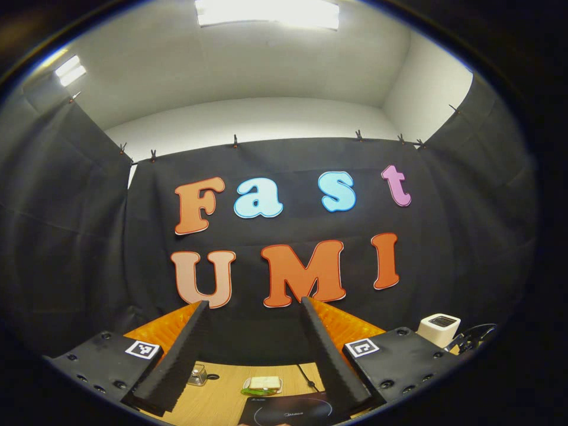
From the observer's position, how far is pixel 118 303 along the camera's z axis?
48.0cm

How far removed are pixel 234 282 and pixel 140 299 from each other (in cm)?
46.4

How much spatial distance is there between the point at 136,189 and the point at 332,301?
1159 millimetres

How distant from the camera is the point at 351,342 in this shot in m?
0.078

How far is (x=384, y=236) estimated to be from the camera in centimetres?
79.1

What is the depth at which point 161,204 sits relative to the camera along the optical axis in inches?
31.64

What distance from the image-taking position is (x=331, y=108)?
220.3cm

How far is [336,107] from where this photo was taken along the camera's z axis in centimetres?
222.4

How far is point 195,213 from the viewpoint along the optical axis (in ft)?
2.583

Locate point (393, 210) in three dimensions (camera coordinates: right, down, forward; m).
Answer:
(0.555, -0.016, 0.836)

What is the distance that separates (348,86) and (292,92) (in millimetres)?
823

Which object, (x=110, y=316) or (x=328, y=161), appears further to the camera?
(x=328, y=161)

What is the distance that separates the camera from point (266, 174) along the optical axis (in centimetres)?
88.3

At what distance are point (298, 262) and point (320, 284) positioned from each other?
0.138 meters

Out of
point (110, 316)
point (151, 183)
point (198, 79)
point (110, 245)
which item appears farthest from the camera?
point (198, 79)

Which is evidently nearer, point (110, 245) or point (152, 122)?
point (110, 245)

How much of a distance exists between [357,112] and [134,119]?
3440 mm

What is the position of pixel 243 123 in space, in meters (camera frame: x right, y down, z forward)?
(-0.438, -1.218, 1.987)

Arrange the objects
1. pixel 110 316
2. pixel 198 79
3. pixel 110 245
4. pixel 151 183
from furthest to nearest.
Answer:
1. pixel 198 79
2. pixel 151 183
3. pixel 110 245
4. pixel 110 316

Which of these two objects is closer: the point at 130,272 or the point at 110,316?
the point at 110,316

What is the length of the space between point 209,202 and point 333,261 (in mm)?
617

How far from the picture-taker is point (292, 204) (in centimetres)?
82.6

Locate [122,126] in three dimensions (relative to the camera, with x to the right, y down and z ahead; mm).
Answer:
(-2476, -1640, 1881)
